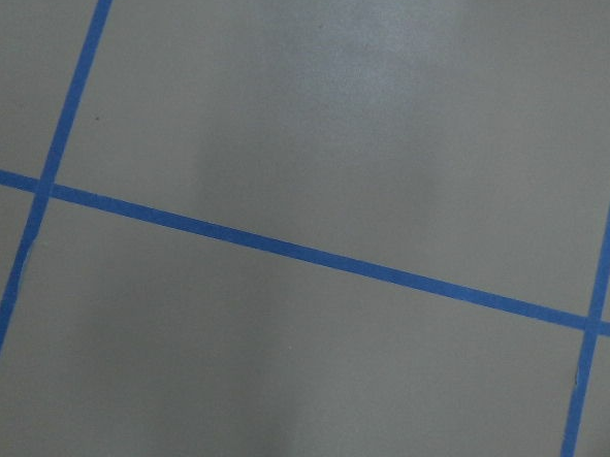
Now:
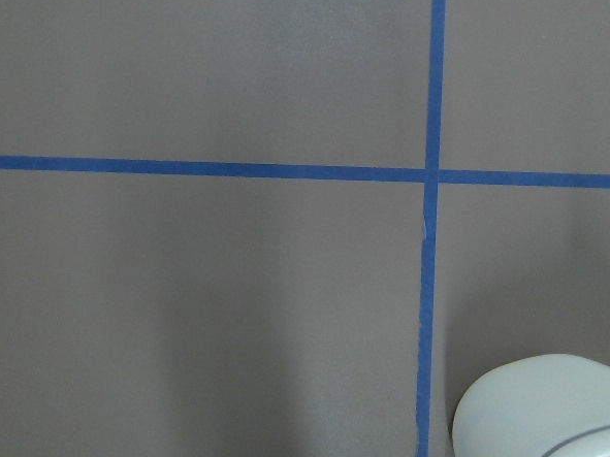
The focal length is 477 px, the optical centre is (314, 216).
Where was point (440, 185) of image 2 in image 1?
[600, 336]
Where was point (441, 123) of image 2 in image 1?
out of view
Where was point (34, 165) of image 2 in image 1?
[196, 228]
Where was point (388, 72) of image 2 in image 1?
[569, 214]
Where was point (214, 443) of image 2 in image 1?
out of view
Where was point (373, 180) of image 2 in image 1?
[536, 318]
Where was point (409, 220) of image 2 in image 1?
[564, 366]
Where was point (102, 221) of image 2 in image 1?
[253, 301]
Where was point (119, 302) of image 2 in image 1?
[251, 392]
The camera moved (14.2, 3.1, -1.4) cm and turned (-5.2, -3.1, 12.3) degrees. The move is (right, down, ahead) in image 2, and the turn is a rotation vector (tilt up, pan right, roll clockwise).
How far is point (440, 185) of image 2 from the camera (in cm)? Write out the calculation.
Match in image 1: (600, 336)
Lens distortion: small
With the camera's turn undone = (600, 336) rotated by (5.2, 3.1, -12.3) degrees = (647, 227)
Shift in x = 647 - 440 = 207 px
Pixels from centre = 647 - 314 = 333 px
Depth = (focal length × move right - pixels from centre × move ahead) / shift = (477 × 14.2 - 333 × (-1.4)) / 207 = (6773.4 - (-466.2)) / 207 = 7239.6 / 207 = 35.0 cm
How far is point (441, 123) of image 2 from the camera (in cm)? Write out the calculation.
Match in image 1: out of view, so can't triangulate
Estimated depth ≈ 34.8 cm
